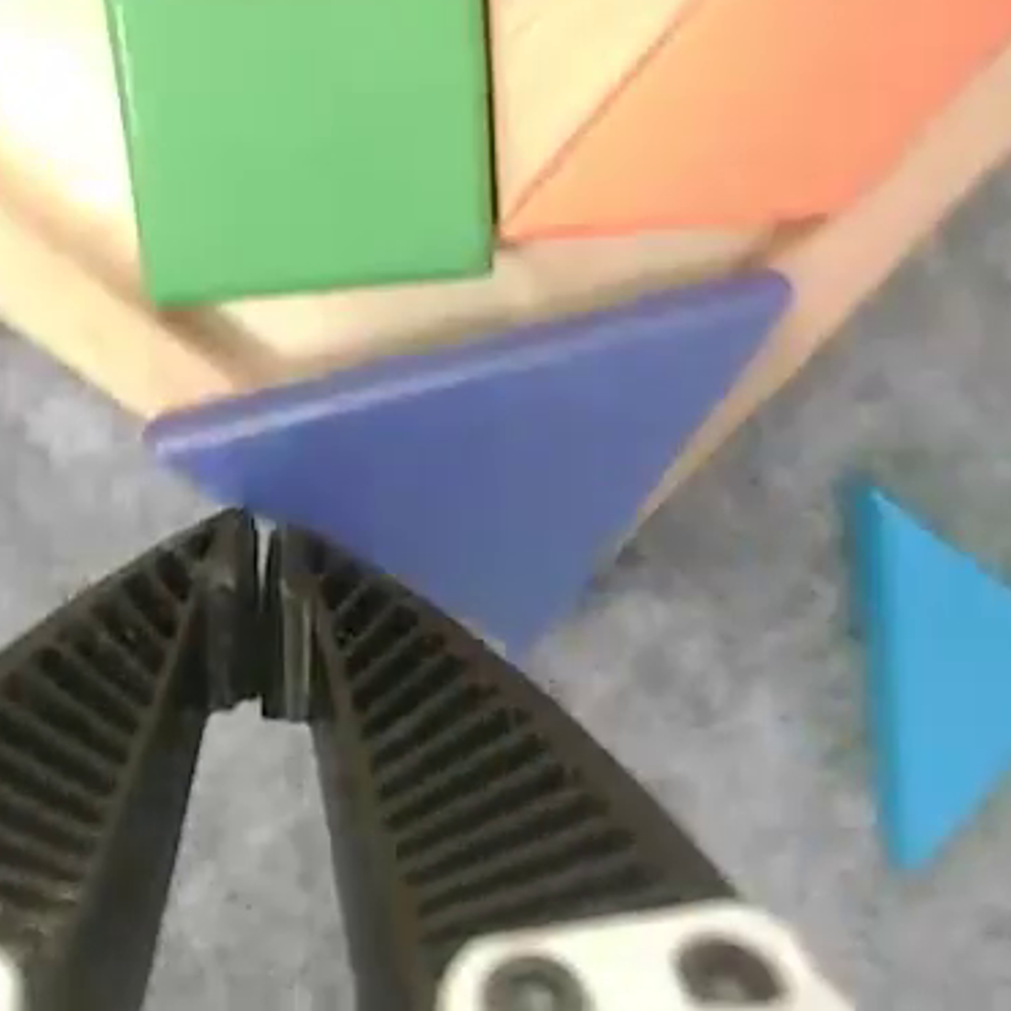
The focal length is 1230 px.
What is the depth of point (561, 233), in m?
0.124
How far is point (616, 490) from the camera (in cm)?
12.7
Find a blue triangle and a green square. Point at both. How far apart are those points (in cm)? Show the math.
Blue triangle: at (485, 465), depth: about 12.4 cm
Green square: at (304, 61), depth: about 11.6 cm
Offset across the image: about 4.3 cm
Depth offset = 12.4 - 11.6 = 0.8 cm
Total distance = sqrt(offset across the image^2 + depth offset^2) = sqrt(4.3^2 + 0.8^2) = 4.4 cm
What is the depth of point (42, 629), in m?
0.102
